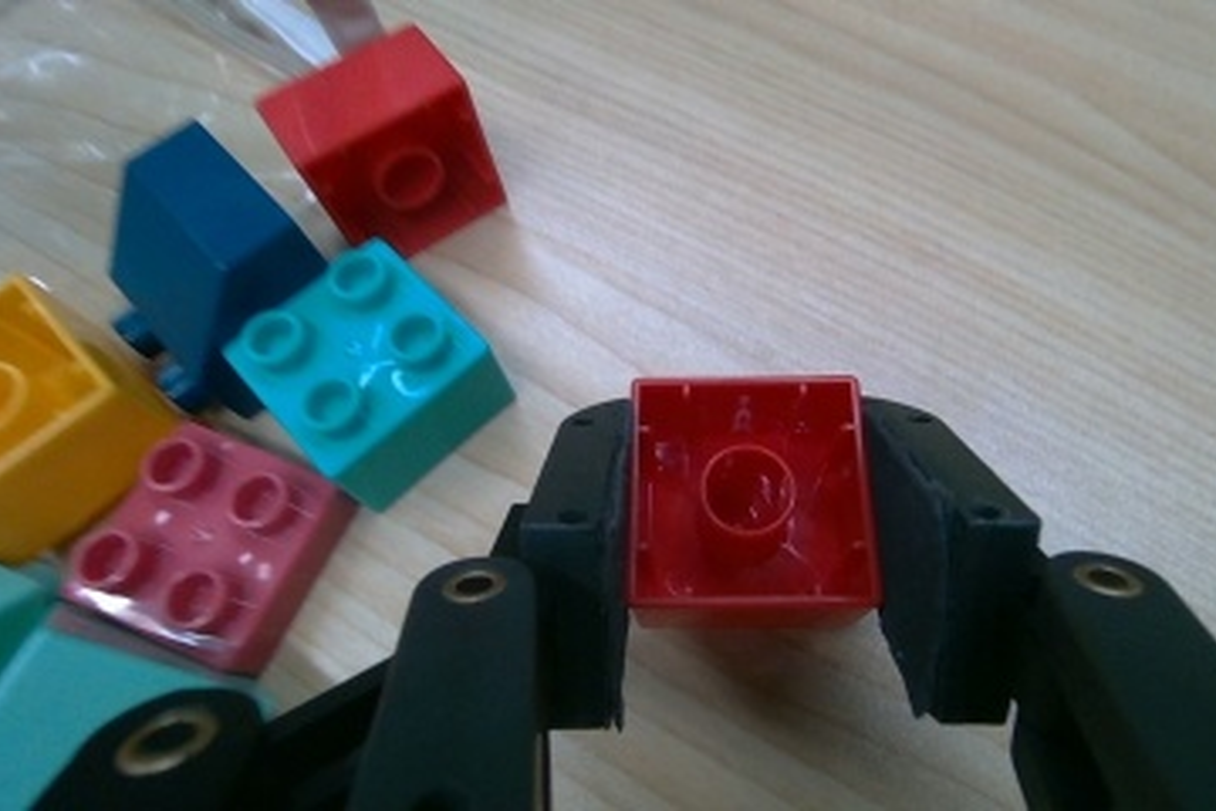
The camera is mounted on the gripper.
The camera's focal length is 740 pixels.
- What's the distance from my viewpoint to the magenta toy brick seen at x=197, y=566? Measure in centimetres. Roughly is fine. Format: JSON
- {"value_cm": 11}
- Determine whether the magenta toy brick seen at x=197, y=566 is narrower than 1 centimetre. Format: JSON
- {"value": false}
